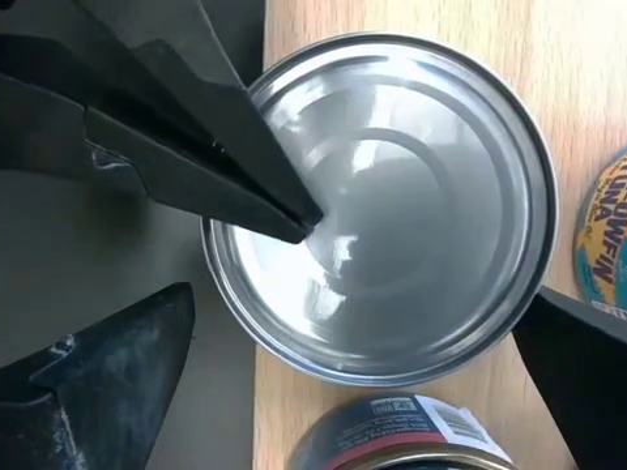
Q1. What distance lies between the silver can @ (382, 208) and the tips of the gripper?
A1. 2.6 cm

